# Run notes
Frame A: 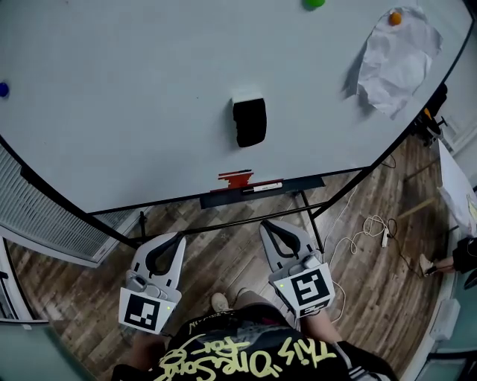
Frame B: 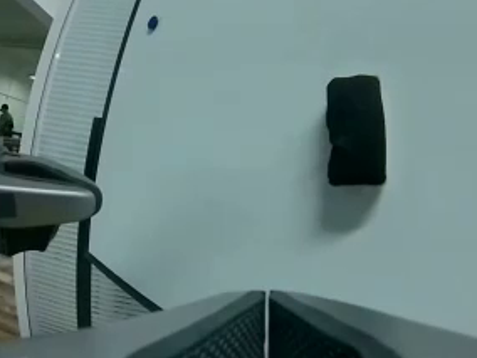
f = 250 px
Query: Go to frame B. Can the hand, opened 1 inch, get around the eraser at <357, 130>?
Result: no
